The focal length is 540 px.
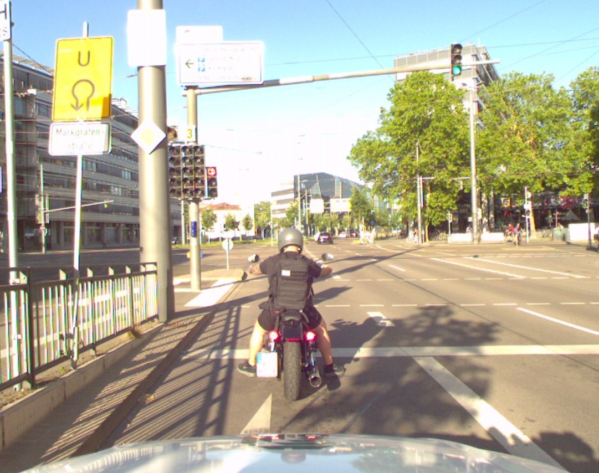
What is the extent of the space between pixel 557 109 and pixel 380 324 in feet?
199

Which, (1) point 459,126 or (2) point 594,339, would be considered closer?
(2) point 594,339

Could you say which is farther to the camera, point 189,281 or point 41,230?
point 41,230

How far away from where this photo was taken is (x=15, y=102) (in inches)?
185

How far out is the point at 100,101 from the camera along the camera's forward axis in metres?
5.40

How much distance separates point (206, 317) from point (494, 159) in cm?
5768

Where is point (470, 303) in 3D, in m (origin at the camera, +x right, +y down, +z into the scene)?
(3.54, 1.37, 11.41)

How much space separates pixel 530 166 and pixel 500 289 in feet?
167

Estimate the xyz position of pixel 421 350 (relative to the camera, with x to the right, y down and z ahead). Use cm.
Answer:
(152, 142, 688)

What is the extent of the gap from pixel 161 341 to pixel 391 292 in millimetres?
7736

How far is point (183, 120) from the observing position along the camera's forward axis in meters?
13.8

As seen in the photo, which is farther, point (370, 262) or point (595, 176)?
point (595, 176)

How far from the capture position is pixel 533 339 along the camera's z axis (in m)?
7.59

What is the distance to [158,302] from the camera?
27.8ft

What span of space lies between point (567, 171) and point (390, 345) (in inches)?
2315

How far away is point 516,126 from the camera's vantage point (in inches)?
2465

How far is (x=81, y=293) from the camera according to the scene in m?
13.6

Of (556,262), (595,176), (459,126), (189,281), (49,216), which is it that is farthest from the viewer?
(49,216)

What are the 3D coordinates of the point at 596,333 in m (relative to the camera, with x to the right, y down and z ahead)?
(4.30, 1.40, 8.04)

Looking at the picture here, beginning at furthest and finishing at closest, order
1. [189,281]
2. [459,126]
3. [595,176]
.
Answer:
1. [459,126]
2. [595,176]
3. [189,281]

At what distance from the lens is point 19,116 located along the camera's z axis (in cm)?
440

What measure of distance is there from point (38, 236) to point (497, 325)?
252ft

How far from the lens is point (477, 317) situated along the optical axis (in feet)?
31.3
